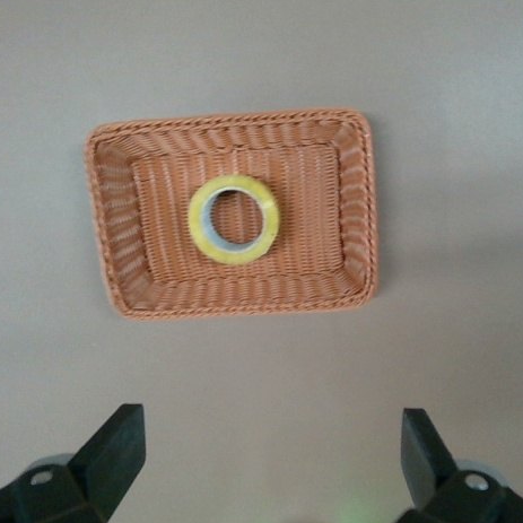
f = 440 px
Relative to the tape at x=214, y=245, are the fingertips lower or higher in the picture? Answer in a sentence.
In the picture, the fingertips appear lower than the tape at x=214, y=245.

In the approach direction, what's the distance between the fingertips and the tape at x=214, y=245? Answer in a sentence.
Moving straight along its axis, the tool tip reaches the level of the tape at x=214, y=245 after 39.7 centimetres.

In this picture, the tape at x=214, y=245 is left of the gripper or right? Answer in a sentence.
The tape at x=214, y=245 is positioned to the gripper's left.

